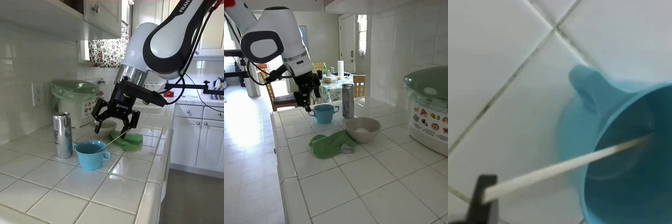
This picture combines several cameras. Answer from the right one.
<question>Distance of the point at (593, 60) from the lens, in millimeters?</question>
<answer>255 mm</answer>
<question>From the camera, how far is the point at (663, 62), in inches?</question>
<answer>10.9 in</answer>
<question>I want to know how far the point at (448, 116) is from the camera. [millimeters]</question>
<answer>227 mm</answer>
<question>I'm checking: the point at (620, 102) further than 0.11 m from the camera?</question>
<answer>Yes</answer>
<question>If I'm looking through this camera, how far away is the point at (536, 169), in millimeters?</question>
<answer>262 mm</answer>
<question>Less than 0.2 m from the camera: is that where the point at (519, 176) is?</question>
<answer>No</answer>
